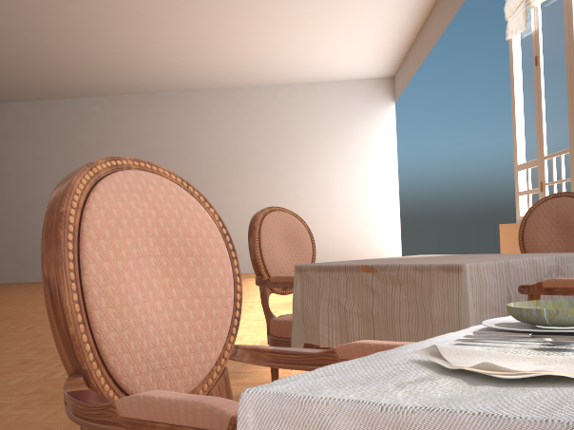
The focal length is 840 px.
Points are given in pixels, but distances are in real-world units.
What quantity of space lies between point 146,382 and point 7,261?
59.2 ft

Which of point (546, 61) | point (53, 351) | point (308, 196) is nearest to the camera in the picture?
point (53, 351)

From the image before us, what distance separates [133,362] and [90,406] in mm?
197

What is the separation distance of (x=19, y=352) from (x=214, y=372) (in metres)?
5.22

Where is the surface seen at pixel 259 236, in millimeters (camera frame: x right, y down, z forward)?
(-123, 99, 3806)

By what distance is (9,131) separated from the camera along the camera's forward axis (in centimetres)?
1826

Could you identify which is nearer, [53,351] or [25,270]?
[53,351]

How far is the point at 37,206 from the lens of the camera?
1820 cm

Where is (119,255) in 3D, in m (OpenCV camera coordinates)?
(-0.24, 0.06, 1.18)

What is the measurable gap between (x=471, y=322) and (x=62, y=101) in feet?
54.9

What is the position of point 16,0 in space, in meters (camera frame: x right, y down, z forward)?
(-3.51, -2.79, 10.78)

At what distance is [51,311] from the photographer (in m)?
1.12

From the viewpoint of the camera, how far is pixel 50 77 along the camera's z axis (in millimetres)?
15836

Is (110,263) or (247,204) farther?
(247,204)

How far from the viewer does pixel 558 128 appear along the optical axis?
6.49 meters

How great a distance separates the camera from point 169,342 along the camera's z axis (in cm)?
124

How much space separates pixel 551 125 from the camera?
6651 millimetres

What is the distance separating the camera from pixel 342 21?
42.9 ft

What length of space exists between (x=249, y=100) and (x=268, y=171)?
158 centimetres

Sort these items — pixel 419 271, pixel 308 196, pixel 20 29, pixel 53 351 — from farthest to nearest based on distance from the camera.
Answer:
pixel 308 196
pixel 20 29
pixel 53 351
pixel 419 271

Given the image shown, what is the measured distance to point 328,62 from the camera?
16.1 meters

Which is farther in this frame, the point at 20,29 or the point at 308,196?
the point at 308,196

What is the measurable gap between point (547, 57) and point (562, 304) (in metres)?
6.06
